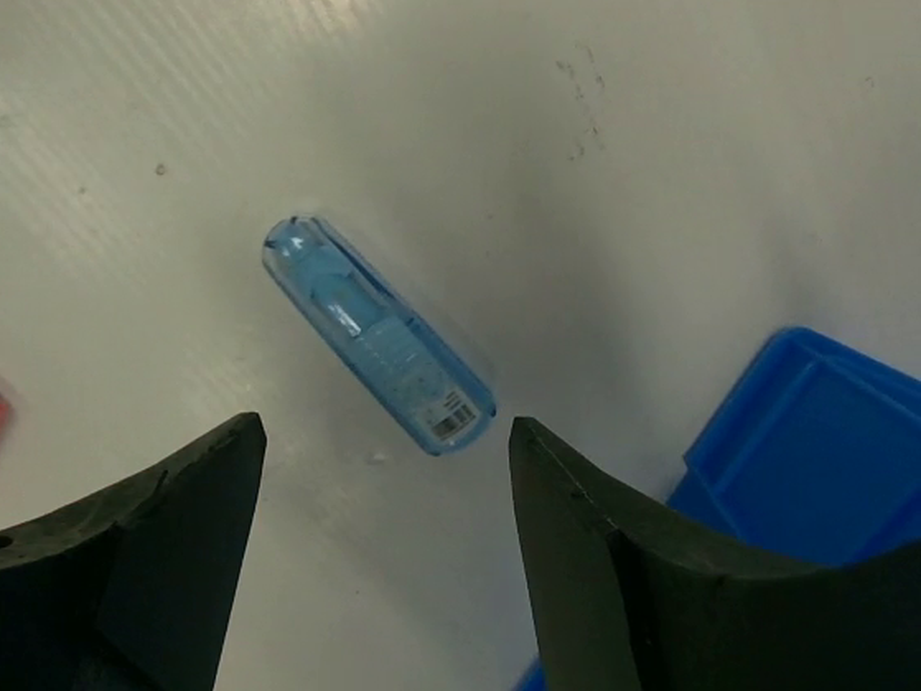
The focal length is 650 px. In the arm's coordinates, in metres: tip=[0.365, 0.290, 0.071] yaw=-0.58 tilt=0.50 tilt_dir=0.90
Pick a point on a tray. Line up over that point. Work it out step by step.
Tray: at (806, 451)
Where the gripper would land: (382, 365)
Error right in the image ≈ 0.121 m
Error up in the image ≈ -0.022 m
Image right, in the arm's axes = (cos(yaw), sin(yaw)) = (cos(-0.58), sin(-0.58)) = (0.836, -0.548)
Image up, in the arm's axes = (-sin(yaw), cos(yaw)) = (0.548, 0.836)
Move = error right · image right + error up · image up = 0.121 · (0.836, -0.548) + (-0.022) · (0.548, 0.836) = (0.089, -0.085) m
Target = tip + move = (0.365, 0.290) + (0.089, -0.085) = (0.454, 0.205) m
Distance to move = √(0.089² + (-0.085)²) = 0.123 m
Lined up before moving (within 0.02 m)? 0.123 ≥ 0.02, so no
